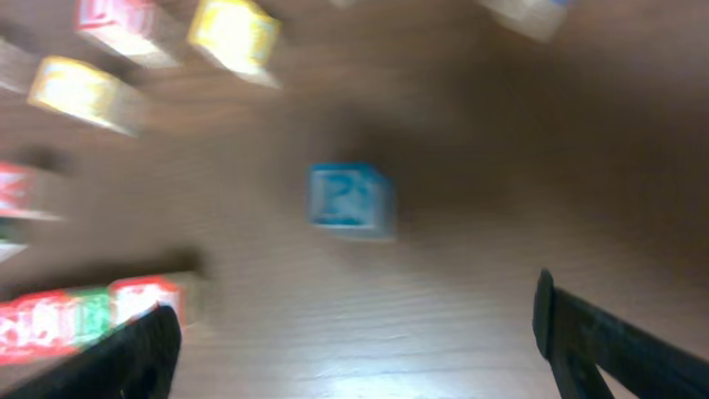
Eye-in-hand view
Prompt: please estimate depth for the blue cube at (x=351, y=200)
Report lengths in meters.
Response: 0.171 m

Prompt: How far from the camera would you say point (x=410, y=177) is (meters)?
Response: 0.197 m

Prompt: what is distance of point (x=592, y=83) to the camera
Report lengths in meters.
Response: 0.186 m

Prompt: What's the camera depth reading for point (x=238, y=341) (meters)?
Response: 0.202 m

Prompt: From the camera's viewpoint, is point (x=146, y=283) closer in than point (x=309, y=59)? Reply YES or NO.
Response: YES

